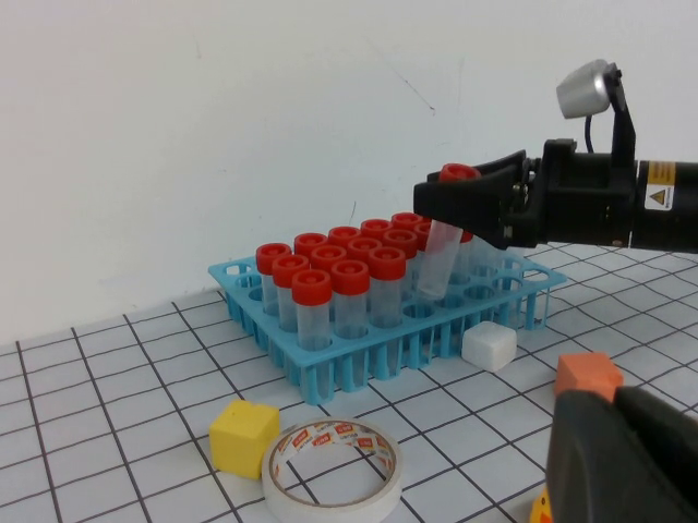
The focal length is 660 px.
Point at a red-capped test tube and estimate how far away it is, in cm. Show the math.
Position in the image: (285, 267)
Edge pixels: (291, 254), (291, 331)
Apparent size = 331 - 254 = 77 px
True size ≈ 6.3 cm
Distance = focal length · true size / apparent size = 660 · 6.3 / 77 = 54.0 cm
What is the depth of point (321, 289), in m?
0.484
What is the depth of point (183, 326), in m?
0.662
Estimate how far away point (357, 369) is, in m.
0.544
